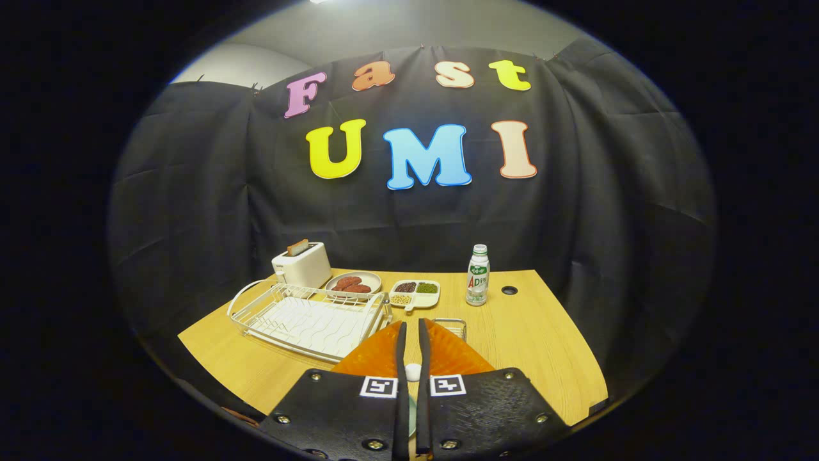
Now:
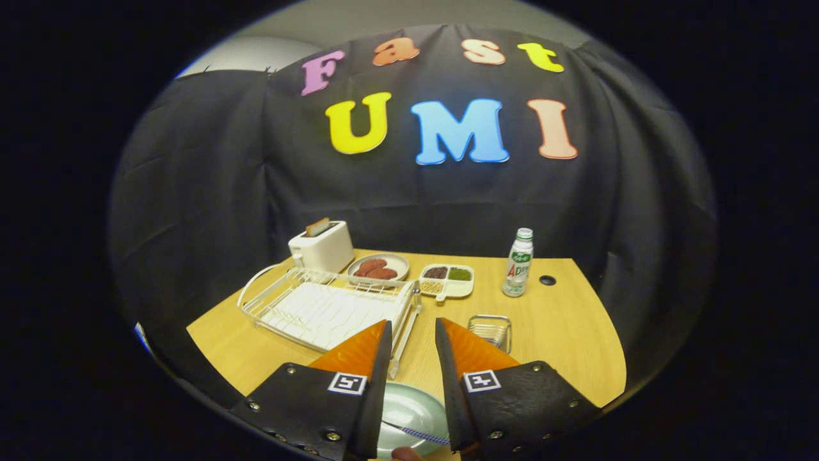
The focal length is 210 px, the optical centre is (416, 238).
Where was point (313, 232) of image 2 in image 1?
[294, 252]
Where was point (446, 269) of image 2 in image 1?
[415, 284]
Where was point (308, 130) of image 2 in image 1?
[289, 153]
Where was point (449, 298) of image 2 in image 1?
[417, 308]
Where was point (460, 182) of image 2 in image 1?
[427, 205]
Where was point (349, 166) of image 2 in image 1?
[326, 189]
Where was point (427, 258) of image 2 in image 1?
[397, 275]
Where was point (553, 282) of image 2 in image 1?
[514, 291]
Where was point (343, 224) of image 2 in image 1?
[321, 245]
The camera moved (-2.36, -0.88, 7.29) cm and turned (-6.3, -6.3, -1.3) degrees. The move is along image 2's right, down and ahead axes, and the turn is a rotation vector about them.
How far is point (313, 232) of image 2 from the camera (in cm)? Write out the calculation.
Match in image 1: (294, 252)
Lens distortion: too large to triangulate
Depth by eye ≈ 60.7 cm
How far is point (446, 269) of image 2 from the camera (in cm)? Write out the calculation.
Match in image 1: (415, 284)
Lens distortion: small
Corrected for the turn = (415, 284) rotated by (6.3, 6.3, 1.3) degrees = (437, 261)
Shift in x = 437 − 446 = -9 px, too small to triangulate
Depth by eye ≈ 64.3 cm
